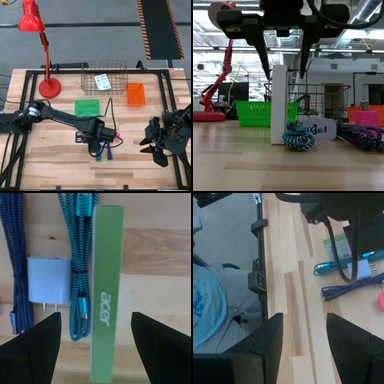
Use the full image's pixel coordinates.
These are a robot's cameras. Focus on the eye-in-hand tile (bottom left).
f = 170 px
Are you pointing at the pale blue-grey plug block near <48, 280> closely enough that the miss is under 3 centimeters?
no
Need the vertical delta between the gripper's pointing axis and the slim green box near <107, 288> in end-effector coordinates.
2.1 centimeters up
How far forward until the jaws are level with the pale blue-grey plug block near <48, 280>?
6.0 centimeters
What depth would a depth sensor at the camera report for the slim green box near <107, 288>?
10.1 centimeters
